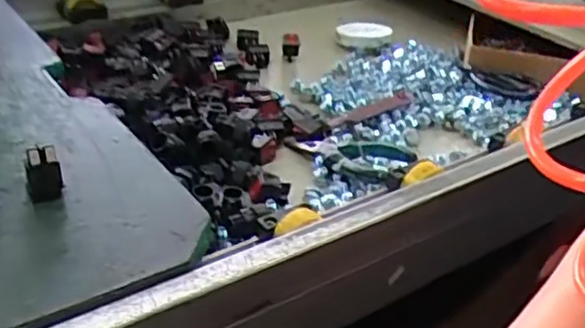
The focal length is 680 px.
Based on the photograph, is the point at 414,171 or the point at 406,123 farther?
the point at 406,123

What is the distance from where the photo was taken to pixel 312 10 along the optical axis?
1111 mm

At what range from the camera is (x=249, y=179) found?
26.17 inches

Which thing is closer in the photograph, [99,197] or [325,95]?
[99,197]

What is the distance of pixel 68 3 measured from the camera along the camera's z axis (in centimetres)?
90.6

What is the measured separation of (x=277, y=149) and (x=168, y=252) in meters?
0.30

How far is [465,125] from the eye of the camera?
2.684 ft

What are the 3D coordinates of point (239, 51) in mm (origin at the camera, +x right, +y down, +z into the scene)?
(-73, -155, 934)

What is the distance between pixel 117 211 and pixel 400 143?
37.4 centimetres

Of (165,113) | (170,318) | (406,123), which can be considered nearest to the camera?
(170,318)

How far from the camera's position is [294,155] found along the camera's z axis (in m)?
0.74

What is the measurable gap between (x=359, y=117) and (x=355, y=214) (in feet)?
0.92

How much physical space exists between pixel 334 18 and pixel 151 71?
44.6cm

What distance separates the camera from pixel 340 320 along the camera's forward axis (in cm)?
55.8

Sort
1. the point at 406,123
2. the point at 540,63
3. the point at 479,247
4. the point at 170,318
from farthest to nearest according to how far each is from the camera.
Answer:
the point at 540,63
the point at 406,123
the point at 479,247
the point at 170,318

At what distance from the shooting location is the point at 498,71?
35.19 inches

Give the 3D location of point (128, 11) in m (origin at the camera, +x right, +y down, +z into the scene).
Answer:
(-0.234, -0.218, 0.966)

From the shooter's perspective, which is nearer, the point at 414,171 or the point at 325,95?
the point at 414,171

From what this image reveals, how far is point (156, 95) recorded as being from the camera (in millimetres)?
767

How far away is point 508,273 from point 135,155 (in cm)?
55.4

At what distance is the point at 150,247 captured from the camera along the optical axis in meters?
0.46

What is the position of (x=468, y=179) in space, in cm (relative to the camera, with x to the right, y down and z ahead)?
(15.0, 1.3, 57.9)

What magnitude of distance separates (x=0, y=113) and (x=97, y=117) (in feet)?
0.27
